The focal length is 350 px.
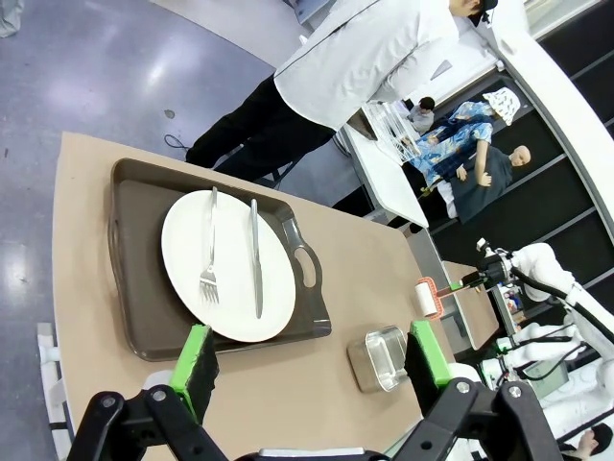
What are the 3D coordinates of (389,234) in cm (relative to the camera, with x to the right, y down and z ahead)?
(28.5, -0.4, 117.5)

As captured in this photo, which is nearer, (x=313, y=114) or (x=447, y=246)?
(x=313, y=114)

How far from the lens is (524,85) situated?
3.63m

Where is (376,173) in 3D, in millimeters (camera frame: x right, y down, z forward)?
(298, -264, 1439)

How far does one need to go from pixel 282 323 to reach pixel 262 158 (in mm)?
842

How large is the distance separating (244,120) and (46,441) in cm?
129.0

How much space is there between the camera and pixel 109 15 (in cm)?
162.2

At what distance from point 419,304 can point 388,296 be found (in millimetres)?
227

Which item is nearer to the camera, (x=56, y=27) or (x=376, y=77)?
(x=376, y=77)

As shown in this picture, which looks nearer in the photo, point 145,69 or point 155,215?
point 155,215

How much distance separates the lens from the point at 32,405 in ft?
2.25

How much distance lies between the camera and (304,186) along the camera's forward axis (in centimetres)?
253.3

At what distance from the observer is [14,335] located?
73.5cm

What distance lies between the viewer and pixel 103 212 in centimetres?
40.9

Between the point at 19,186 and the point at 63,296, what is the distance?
966 mm

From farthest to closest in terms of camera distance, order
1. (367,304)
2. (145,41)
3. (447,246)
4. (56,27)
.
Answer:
1. (447,246)
2. (145,41)
3. (56,27)
4. (367,304)

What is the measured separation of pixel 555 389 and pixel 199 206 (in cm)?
311.0

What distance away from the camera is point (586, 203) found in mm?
3286

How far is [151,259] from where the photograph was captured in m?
0.44

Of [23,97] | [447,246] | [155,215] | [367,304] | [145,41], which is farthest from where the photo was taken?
[447,246]

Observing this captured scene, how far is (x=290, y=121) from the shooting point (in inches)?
45.41

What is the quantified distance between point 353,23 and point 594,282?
165.49 inches

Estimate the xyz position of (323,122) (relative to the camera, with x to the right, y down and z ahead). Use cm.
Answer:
(6.0, -38.3, 113.6)
